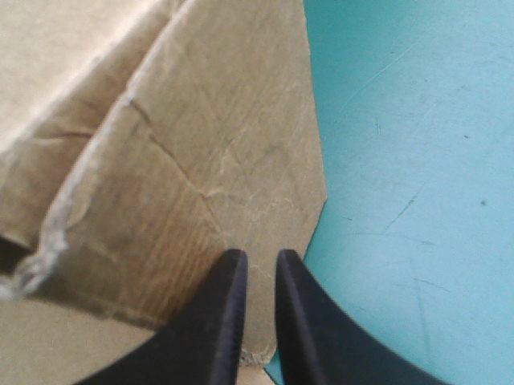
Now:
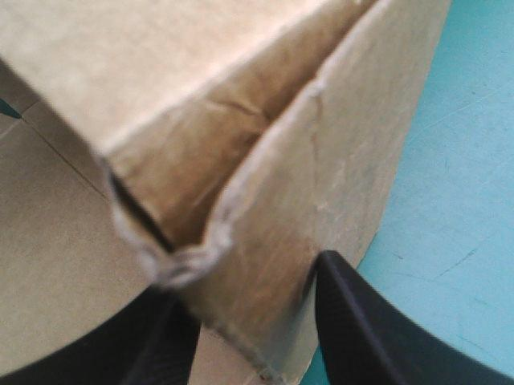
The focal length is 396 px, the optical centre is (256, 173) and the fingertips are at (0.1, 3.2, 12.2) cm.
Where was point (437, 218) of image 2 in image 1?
[376, 175]
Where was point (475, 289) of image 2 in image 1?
[420, 232]
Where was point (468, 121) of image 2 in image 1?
[391, 80]
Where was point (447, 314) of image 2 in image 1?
[399, 260]
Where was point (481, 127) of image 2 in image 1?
[403, 83]
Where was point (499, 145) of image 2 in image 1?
[422, 96]
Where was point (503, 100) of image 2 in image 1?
[419, 53]
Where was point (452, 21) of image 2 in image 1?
out of view
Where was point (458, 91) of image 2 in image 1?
[378, 53]
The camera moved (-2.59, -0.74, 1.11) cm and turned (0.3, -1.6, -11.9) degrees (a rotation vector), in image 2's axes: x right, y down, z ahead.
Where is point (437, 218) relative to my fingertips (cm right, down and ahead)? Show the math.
In image 1: (376, 175)
Lens distortion: small
Corrected for the turn = (376, 175) rotated by (-0.3, 1.6, 11.9) degrees = (385, 203)
Shift in x = 385 − 437 = -52 px
Pixels from centre = 385 − 256 = 129 px
Depth = (focal length × move right − pixels from centre × move ahead) / shift = (396 × (-2.59) − 129 × 1.11) / (-52) = (-1025.64 − 143.19) / (-52) = -1168.83 / (-52) = 22.5 cm
Right of the camera = (x − centre x) × depth / focal length = (437 − 256) × 22.5 / 396 = 10.3 cm
Down from the camera = (y − centre y) × depth / focal length = (218 − 173) × 22.5 / 396 = 2.6 cm
Offset = (right, down, depth) − fingertips = (10.3, 2.6, 22.5) − (0.1, 3.2, 12.2) = (10.2, -0.6, 10.3) cm
Is that point where the fingertips would close? no
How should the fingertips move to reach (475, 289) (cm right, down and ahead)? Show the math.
In image 1: (420, 232)
Lens distortion: small
Corrected for the turn = (420, 232) rotated by (-0.3, 1.6, 11.9) degrees = (417, 269)
Shift in x = 417 − 475 = -58 px
Pixels from centre = 417 − 256 = 161 px
Depth = (focal length × move right − pixels from centre × move ahead) / shift = (396 × (-2.59) − 161 × 1.11) / (-58) = (-1025.64 − 178.71) / (-58) = -1204.35 / (-58) = 20.8 cm
Right of the camera ≈ 11.3 cm
Down from the camera ≈ 6.0 cm
Offset = (right, down, depth) − fingertips = (11.3, 6.0, 20.8) − (0.1, 3.2, 12.2) = (11.2, 2.8, 8.6) cm
Is that point where the fingertips would close? no
